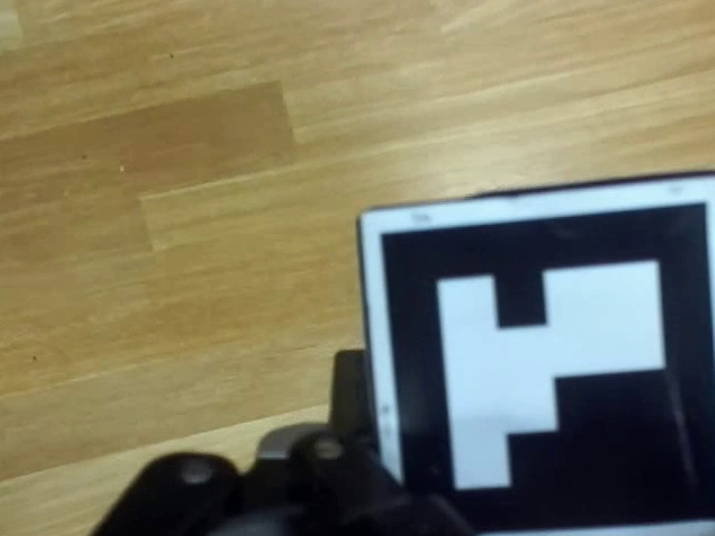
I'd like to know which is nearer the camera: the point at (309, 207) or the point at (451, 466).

The point at (451, 466)

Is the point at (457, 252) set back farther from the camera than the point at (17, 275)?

No

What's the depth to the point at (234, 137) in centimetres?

Roughly 26.8cm

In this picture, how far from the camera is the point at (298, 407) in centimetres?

Roughly 27.7cm

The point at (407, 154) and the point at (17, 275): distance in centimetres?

Roughly 13.1cm

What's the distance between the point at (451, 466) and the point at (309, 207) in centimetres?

Roughly 16.0cm

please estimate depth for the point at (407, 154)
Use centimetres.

Roughly 27.3cm

